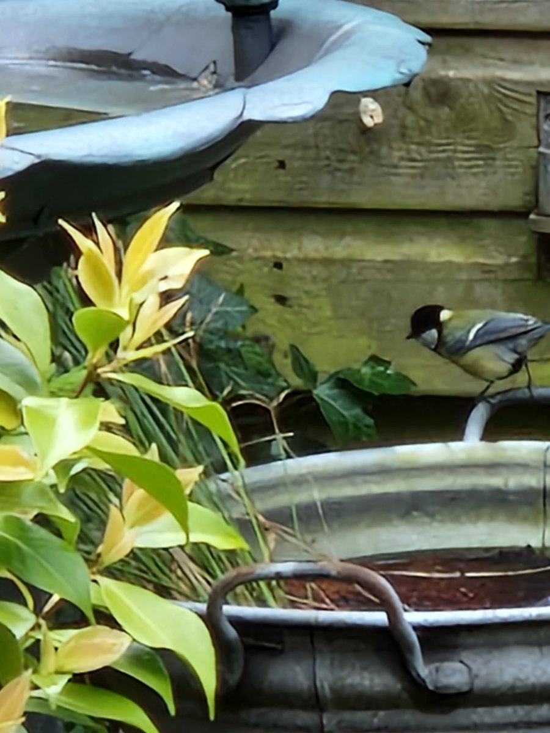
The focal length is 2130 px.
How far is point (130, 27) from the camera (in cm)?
169.1
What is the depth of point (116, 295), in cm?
118.4
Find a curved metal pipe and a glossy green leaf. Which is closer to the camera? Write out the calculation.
Curved metal pipe: at (333, 572), depth ≈ 143.6 cm
Glossy green leaf: at (164, 628), depth ≈ 119.0 cm
Compare the depths: 119.0 < 143.6
Closer: glossy green leaf
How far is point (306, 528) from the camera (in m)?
1.815
